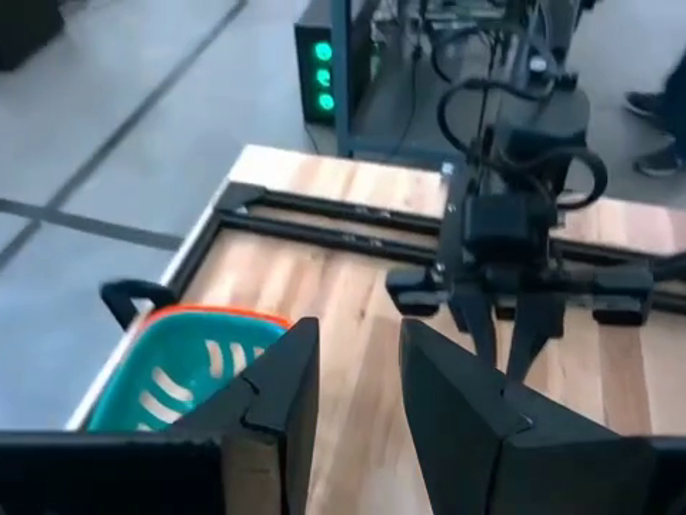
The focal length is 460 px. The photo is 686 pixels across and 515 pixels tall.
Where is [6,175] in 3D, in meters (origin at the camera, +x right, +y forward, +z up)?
(-1.630, 2.158, 0.398)

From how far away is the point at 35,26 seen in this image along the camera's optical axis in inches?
111.10

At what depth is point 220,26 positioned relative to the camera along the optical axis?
3041 millimetres

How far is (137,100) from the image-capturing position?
8.272ft

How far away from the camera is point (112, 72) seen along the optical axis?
8.946 ft

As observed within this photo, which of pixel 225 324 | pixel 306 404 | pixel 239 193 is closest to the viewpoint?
pixel 306 404

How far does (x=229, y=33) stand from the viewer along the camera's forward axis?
2.960 metres

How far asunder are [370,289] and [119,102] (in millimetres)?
2489

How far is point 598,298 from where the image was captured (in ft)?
1.100

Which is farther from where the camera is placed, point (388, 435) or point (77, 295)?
point (77, 295)

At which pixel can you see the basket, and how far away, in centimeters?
[192,379], 50.4 centimeters

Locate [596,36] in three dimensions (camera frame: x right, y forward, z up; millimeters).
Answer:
(1448, 2694, 1263)

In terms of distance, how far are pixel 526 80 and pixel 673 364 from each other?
36.4 centimetres

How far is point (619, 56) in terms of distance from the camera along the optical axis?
254.7cm

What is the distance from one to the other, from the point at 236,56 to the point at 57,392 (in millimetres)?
2138

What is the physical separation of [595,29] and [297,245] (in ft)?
9.611

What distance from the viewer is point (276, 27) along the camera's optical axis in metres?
2.986

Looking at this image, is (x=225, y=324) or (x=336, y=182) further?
(x=336, y=182)
